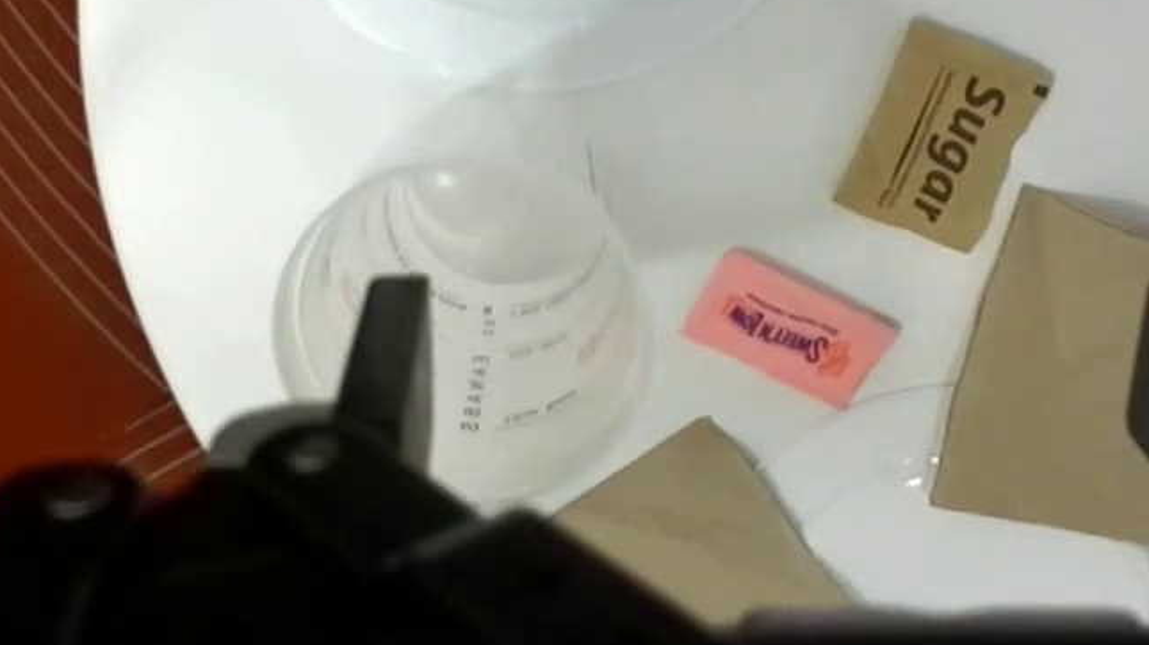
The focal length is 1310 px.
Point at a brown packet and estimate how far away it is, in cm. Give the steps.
Pixel: (950, 134)
Edges: (902, 231), (986, 42)
Apparent size = √((986 − 902)² + (231 − 42)²) = 207 px
Actual size ≈ 6.4 cm
Depth = focal length × actual size / apparent size = 1310 × 6.4 / 207 = 40.5 cm
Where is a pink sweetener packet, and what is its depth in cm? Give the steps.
Pixel: (791, 326)
Edges: (703, 287), (872, 368)
Apparent size = √((872 − 703)² + (368 − 287)²) = 187 px
Actual size ≈ 6.2 cm
Depth = focal length × actual size / apparent size = 1310 × 6.2 / 187 = 43.4 cm
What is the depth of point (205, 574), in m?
0.11
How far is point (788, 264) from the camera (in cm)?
42.1
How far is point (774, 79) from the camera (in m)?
0.40
